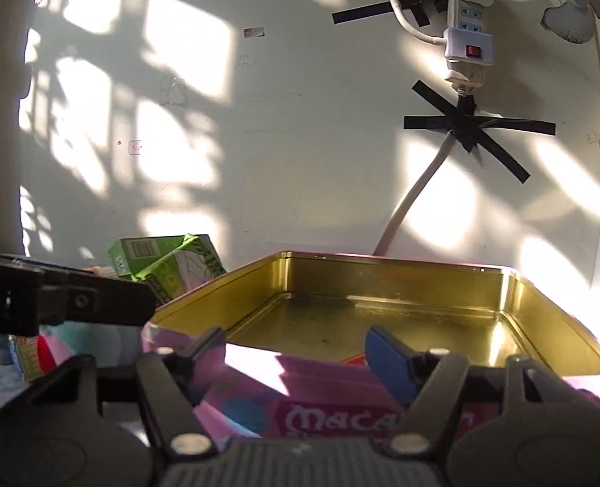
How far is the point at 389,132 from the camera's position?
1.564ft

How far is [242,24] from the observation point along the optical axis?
481 mm

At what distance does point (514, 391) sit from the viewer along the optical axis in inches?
2.68

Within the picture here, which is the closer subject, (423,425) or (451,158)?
(423,425)

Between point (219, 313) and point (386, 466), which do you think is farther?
point (219, 313)

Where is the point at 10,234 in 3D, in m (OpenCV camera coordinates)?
(-0.644, -0.022, 0.640)

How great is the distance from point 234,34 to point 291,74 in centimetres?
11.4

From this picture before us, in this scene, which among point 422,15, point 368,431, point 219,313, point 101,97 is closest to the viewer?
point 368,431

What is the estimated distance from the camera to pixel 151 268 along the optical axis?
300 mm

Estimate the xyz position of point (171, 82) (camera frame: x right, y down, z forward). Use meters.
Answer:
(-0.200, -0.251, 0.516)

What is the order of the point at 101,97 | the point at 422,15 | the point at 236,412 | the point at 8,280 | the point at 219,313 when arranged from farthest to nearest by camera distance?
the point at 101,97
the point at 422,15
the point at 219,313
the point at 236,412
the point at 8,280

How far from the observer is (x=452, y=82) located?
1.441ft

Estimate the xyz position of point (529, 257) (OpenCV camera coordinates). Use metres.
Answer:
(0.335, 0.019, 0.468)

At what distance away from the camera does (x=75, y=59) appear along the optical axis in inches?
21.16

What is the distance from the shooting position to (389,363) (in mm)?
106

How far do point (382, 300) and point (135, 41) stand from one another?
566 millimetres

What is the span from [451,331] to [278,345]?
0.198 m

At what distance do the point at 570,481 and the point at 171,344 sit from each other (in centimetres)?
19.6

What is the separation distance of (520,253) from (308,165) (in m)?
0.332

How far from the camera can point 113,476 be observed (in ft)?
0.144

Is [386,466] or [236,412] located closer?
[386,466]

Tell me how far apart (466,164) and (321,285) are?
0.258m

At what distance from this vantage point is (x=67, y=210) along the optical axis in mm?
596
